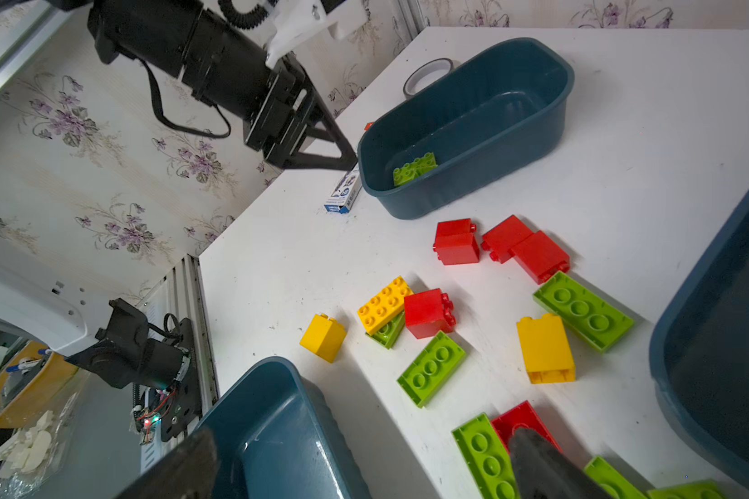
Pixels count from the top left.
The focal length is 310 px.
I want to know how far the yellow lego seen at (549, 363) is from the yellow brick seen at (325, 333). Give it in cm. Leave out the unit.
21.7
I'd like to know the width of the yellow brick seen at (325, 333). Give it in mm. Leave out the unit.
43
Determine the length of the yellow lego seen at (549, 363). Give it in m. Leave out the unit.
0.049
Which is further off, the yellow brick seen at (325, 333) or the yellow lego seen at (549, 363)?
yellow brick
